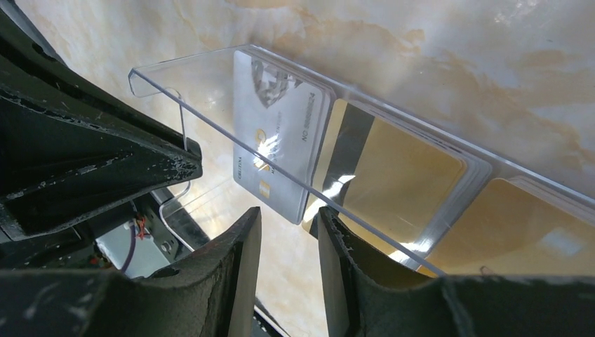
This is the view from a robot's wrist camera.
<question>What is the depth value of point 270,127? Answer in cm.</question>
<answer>15.6 centimeters</answer>
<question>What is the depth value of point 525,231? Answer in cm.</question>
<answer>10.8 centimeters</answer>
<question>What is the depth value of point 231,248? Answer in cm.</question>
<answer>9.1 centimeters</answer>
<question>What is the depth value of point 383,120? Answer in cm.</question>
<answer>12.2 centimeters</answer>
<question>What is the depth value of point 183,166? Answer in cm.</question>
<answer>15.6 centimeters</answer>
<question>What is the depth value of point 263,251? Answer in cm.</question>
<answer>24.8 centimeters</answer>
